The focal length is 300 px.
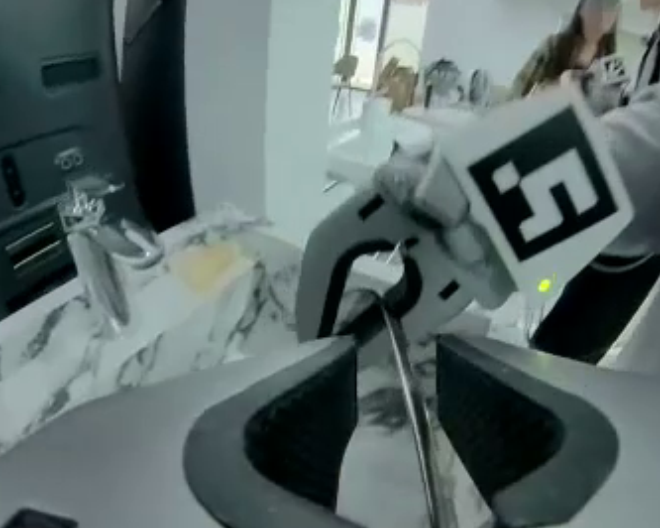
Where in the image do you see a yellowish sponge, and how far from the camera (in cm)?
(213,263), 44.6 cm

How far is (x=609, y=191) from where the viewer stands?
0.296 feet

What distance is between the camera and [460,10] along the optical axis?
2899mm

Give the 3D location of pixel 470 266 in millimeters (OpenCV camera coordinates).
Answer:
(78, 4, 158)

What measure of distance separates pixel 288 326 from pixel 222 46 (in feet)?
1.75

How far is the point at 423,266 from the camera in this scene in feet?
0.54

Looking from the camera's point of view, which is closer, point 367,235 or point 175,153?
point 367,235

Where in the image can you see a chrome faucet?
(94, 255)

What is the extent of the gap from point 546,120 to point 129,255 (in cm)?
27.9

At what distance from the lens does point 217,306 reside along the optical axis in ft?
1.38

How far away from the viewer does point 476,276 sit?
0.16 metres

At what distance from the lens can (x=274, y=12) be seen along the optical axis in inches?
15.71

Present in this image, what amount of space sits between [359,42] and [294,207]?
422.6 cm

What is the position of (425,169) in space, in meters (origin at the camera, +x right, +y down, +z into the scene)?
(0.043, -0.043, 0.129)

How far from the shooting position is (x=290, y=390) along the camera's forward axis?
82 millimetres

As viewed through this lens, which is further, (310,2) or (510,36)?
(510,36)

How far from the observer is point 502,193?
0.11m

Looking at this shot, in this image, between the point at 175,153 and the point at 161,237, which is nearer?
the point at 161,237

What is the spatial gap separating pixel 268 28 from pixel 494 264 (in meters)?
0.52
